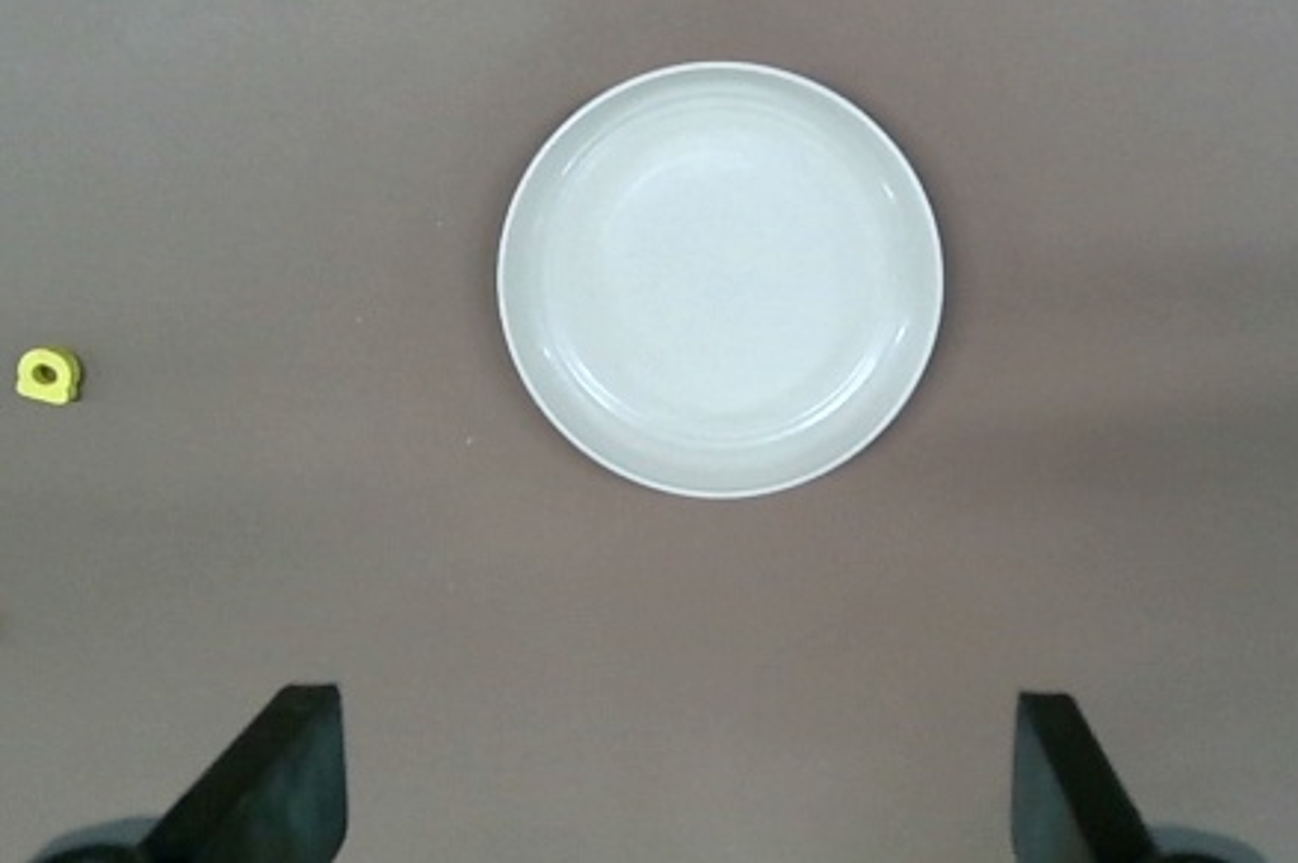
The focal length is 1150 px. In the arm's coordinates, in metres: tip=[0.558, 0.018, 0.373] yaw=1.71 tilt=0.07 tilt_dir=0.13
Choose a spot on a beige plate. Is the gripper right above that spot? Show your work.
Beige plate: at (722, 273)
Where the gripper would land: (733, 283)
Error right in the image ≈ -0.005 m
Error up in the image ≈ 0.005 m
Image right, in the arm's axes = (cos(yaw), sin(yaw)) = (cos(1.71), sin(1.71)) = (-0.139, 0.990)
Image up, in the arm's axes = (-sin(yaw), cos(yaw)) = (-0.990, -0.139)
Move = error right * image right + error up * image up = -0.005 * (-0.139, 0.990) + 0.005 * (-0.990, -0.139) = (-0.004, -0.006) m
New position = tip + move = (0.558, 0.018) + (-0.004, -0.006) = (0.554, 0.012) m
Length of the move = sqrt((-0.004)^2 + (-0.006)^2) = 0.007 m
Lined up (within 0.02 m)? 0.007 < 0.02, so yes
